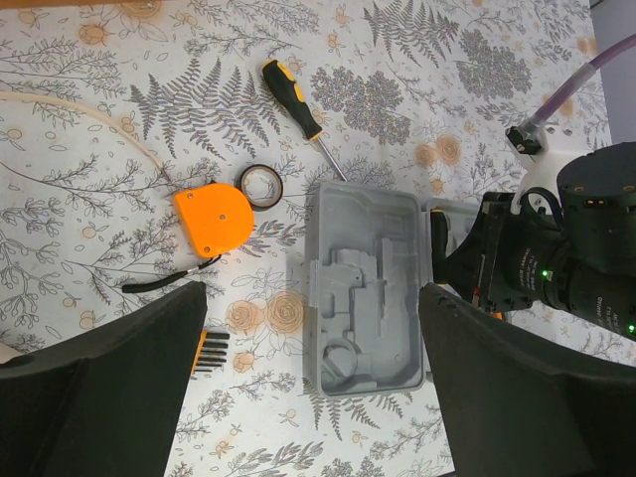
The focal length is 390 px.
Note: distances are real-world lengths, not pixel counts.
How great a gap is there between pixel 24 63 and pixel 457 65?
1.555ft

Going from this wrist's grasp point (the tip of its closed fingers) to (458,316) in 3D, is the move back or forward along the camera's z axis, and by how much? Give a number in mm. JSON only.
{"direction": "back", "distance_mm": 39}

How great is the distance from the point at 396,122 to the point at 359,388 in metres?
0.294

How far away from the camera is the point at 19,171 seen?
284mm

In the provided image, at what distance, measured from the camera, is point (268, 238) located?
36.1cm

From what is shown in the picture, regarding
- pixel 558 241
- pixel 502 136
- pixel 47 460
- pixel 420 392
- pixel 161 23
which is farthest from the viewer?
pixel 502 136

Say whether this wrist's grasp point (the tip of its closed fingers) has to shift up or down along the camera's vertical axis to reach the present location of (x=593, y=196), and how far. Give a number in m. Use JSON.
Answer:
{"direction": "up", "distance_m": 0.043}

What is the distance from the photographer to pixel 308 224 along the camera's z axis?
380mm

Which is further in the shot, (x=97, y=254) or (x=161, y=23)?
(x=161, y=23)

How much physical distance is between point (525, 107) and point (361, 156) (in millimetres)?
310

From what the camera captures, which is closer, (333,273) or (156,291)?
(156,291)

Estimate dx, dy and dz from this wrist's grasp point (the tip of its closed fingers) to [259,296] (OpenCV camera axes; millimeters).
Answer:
(-51, 29, 200)

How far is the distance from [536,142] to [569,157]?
1.02 inches

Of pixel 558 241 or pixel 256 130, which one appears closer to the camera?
pixel 558 241

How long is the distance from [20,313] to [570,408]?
1.085 feet

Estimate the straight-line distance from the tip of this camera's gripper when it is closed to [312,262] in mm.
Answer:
186

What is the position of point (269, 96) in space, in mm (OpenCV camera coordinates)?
(-50, -146, 383)

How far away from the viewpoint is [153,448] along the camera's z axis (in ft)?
0.341

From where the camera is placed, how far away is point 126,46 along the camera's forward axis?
33.0 centimetres

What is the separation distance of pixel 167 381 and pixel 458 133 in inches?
18.65

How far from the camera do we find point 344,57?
43.0 centimetres

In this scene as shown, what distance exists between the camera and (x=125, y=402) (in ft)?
0.289

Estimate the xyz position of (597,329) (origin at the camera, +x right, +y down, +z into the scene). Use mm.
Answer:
(405, 125, 557)

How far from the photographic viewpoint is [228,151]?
35.6cm

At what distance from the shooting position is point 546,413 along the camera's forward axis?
68 millimetres

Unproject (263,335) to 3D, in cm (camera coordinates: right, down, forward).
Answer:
(-5.0, 8.2, 34.5)

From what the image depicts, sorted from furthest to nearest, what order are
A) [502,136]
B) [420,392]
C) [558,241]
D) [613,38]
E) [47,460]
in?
[613,38] > [502,136] > [420,392] > [558,241] > [47,460]
